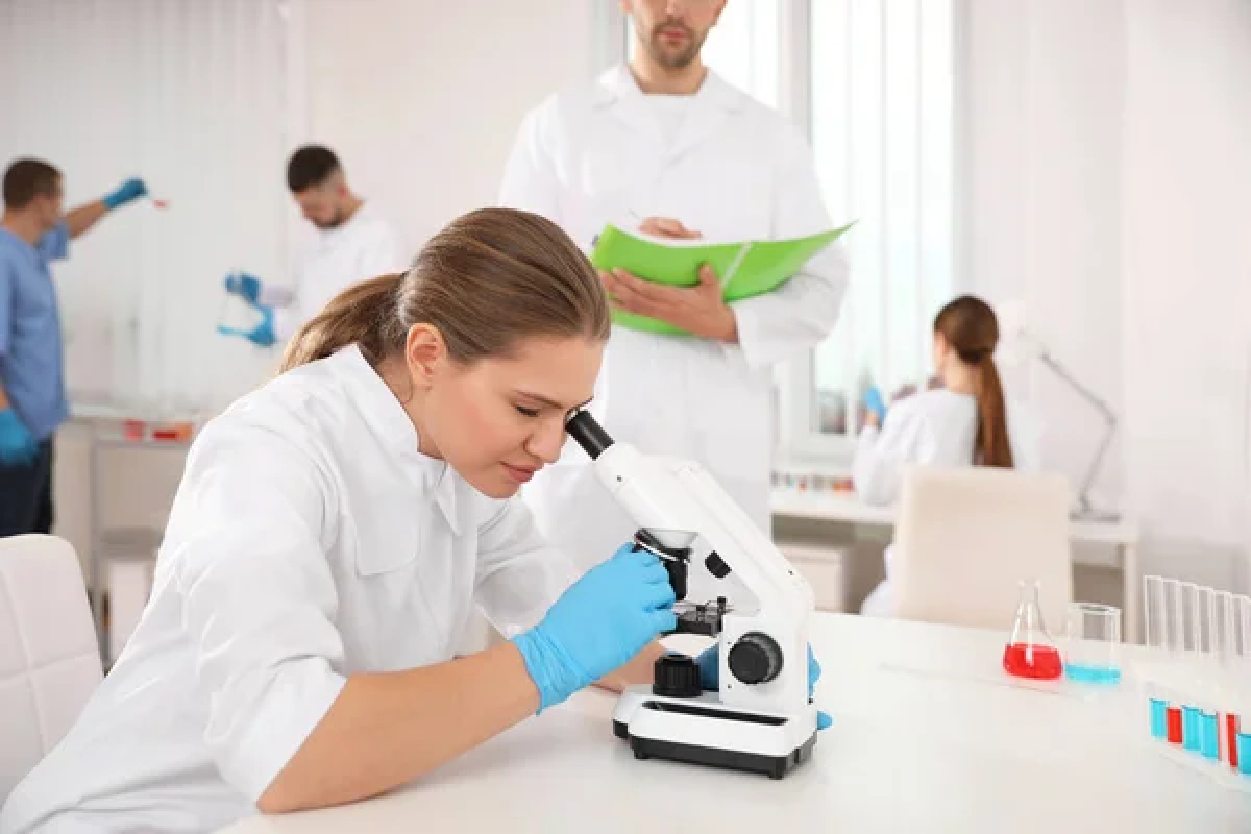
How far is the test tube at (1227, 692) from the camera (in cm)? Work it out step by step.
Edge pixels: (1229, 593), (1228, 768)
Actual size ≈ 15.0 cm
Apparent size = sqrt((1229 - 1228)^2 + (768 - 593)^2) = 175 px
Focal length ≈ 1230 px
Depth = focal length * actual size / apparent size = 1230 * 15.0 / 175 = 105.4 cm
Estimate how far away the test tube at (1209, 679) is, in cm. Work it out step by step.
Edge pixels: (1208, 586), (1209, 760)
Actual size ≈ 15.4 cm
Apparent size = sqrt((1209 - 1208)^2 + (760 - 586)^2) = 174 px
Depth = focal length * actual size / apparent size = 1230 * 15.4 / 174 = 108.9 cm
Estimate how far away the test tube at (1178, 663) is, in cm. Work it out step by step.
Edge pixels: (1175, 579), (1176, 746)
Actual size ≈ 15.7 cm
Apparent size = sqrt((1176 - 1175)^2 + (746 - 579)^2) = 167 px
Depth = focal length * actual size / apparent size = 1230 * 15.7 / 167 = 115.6 cm
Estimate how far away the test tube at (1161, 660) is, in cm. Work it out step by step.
Edge pixels: (1161, 577), (1166, 742)
Actual size ≈ 15.9 cm
Apparent size = sqrt((1166 - 1161)^2 + (742 - 577)^2) = 165 px
Depth = focal length * actual size / apparent size = 1230 * 15.9 / 165 = 118.5 cm
